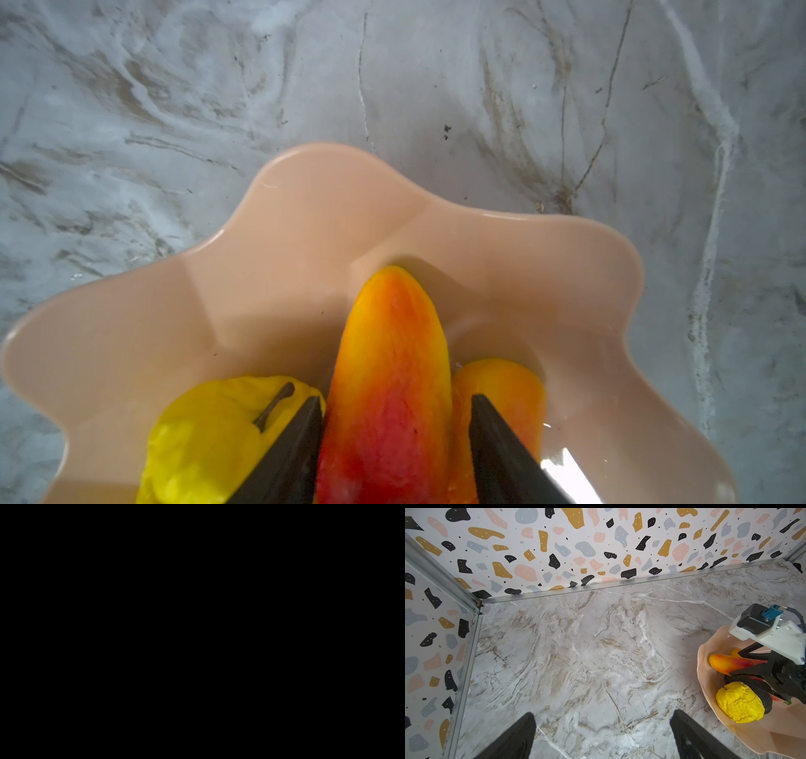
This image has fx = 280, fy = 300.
(1) does the gripper's pointing line pass within 2 inches of the fruit bowl located at (305, 204)
Return a boolean.
Solution: False
(2) If you want to line up with the yellow lemon-like fruit located at (205, 431), is it a left or a right move? Tell me briefly.
Solution: Left, that's it.
(3) How far in front of the tool tip does the fruit bowl located at (305, 204) sit along the tool axis, ignoring sideways offset? Tell me briefly.
Solution: Estimated 1.0 inches.
(4) For this frame, decide whether the end effector is aligned with the mango located at (393, 341) to within 0.33 inches. Return a boolean.
Solution: False
